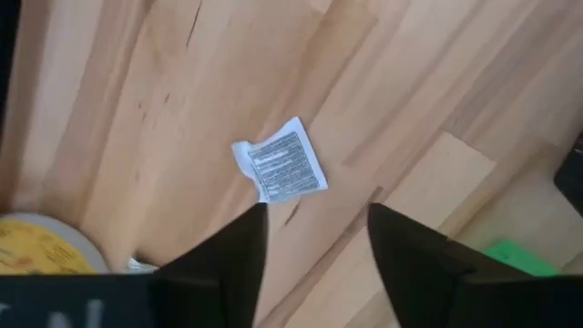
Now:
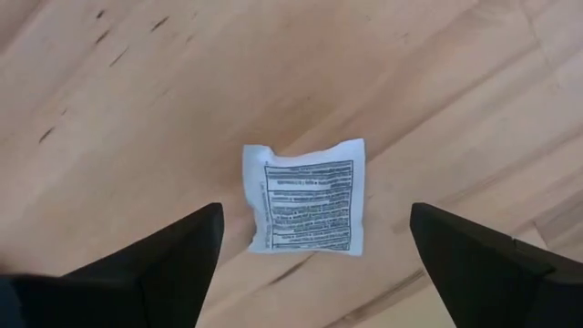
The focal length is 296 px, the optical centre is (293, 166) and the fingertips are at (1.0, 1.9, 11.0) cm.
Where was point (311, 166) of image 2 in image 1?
[272, 143]
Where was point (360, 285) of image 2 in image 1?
[341, 208]
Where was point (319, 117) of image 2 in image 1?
[266, 114]
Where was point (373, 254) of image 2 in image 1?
[337, 185]
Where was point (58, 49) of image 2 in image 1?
[128, 130]
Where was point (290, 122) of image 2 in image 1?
[251, 123]
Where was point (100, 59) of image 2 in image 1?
[147, 127]
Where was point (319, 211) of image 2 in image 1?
[289, 168]
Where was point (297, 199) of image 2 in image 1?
[272, 165]
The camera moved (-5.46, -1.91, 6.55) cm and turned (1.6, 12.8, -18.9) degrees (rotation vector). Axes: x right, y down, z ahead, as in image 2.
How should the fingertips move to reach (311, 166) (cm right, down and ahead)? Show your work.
In image 1: (272, 143)
Lens distortion: small
Without the rotation = (272, 143) rotated by (-1.6, -12.8, 18.9) degrees = (212, 134)
Shift in x = 212 - 311 = -99 px
Pixels from centre = 212 - 293 = -81 px
Depth = (focal length * move right - pixels from centre * move ahead) / shift = (296 * (-5.46) - (-81) * 6.55) / (-99) = (-1616.16 - (-530.55)) / (-99) = -1085.61 / (-99) = 11.0 cm
Right of the camera = (x - centre x) * depth / focal length = (311 - 293) * 11.0 / 296 = 0.7 cm
Down from the camera = (y - centre y) * depth / focal length = (166 - 166) * 11.0 / 296 = 0.0 cm
From the fingertips = (right, down, depth) - fingertips = (0.7, 0.0, 11.0) - (1.0, 1.9, 11.0) = (-0.3, -1.9, 0.0) cm
Between the fingers? maybe
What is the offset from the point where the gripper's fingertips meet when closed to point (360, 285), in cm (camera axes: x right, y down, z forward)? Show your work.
In image 1: (341, 208)
Lens distortion: small
Without the rotation = (341, 208) rotated by (-1.6, -12.8, 18.9) degrees = (258, 219)
Shift in x = 258 - 360 = -102 px
Pixels from centre = 258 - 293 = -35 px
Depth = (focal length * move right - pixels from centre * move ahead) / shift = (296 * (-5.46) - (-35) * 6.55) / (-102) = (-1616.16 - (-229.25)) / (-102) = -1386.91 / (-102) = 13.6 cm
Right of the camera = (x - centre x) * depth / focal length = (360 - 293) * 13.6 / 296 = 3.1 cm
Down from the camera = (y - centre y) * depth / focal length = (285 - 166) * 13.6 / 296 = 5.5 cm
From the fingertips = (right, down, depth) - fingertips = (3.1, 5.5, 13.6) - (1.0, 1.9, 11.0) = (2.1, 3.6, 2.6) cm
Between the fingers? no
